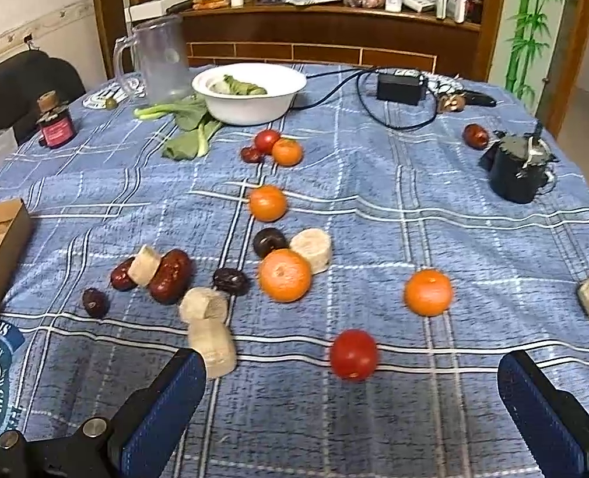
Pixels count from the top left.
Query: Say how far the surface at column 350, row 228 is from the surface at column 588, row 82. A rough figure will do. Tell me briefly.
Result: I get 177 inches.
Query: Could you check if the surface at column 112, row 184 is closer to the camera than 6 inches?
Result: no
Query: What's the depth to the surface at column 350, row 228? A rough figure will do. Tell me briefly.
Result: Close to 12 inches.
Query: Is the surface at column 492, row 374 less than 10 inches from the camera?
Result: yes
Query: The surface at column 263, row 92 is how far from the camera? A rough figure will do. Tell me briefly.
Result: That's 18 inches.
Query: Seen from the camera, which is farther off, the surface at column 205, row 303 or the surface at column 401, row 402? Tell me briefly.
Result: That's the surface at column 205, row 303.
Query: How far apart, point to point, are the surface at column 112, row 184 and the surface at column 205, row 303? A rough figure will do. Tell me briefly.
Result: It comes to 9 inches.
